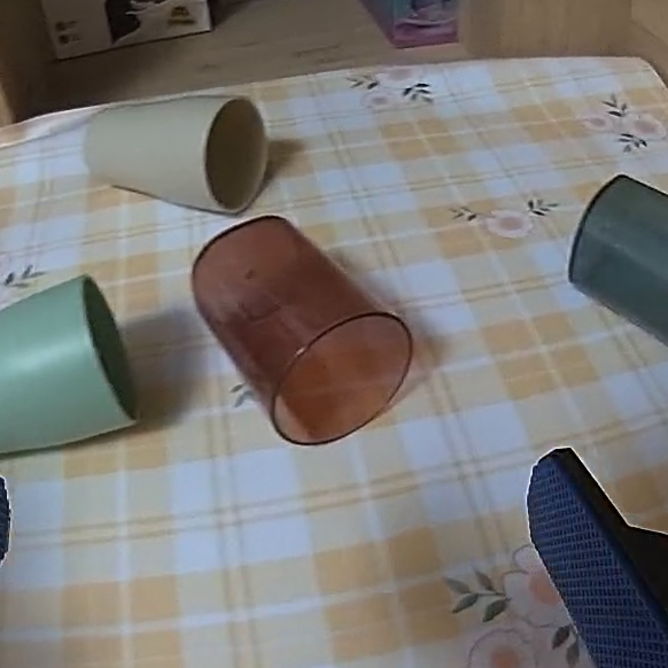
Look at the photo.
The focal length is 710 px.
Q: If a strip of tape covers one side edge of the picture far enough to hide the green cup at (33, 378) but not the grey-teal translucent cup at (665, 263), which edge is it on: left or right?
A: left
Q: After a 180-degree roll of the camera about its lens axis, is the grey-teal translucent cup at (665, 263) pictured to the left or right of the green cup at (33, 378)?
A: left
